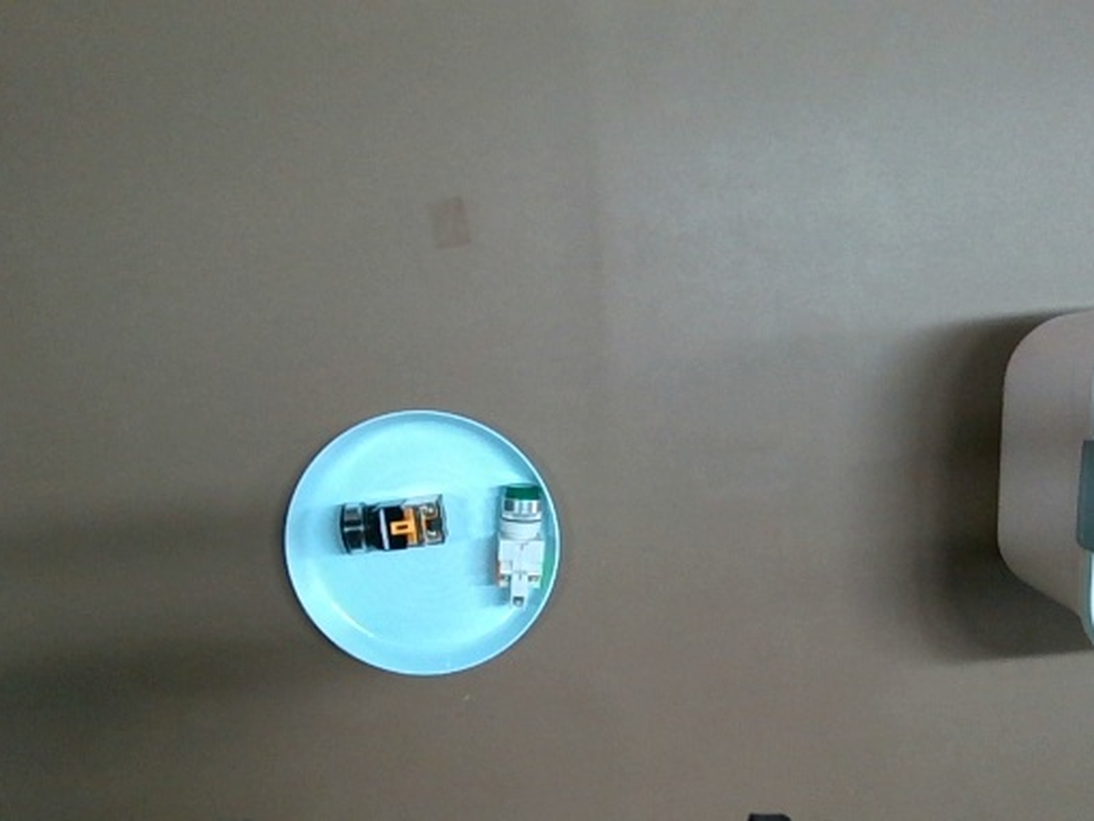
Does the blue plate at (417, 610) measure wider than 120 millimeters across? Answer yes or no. yes
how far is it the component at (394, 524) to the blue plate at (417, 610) 75 millimeters
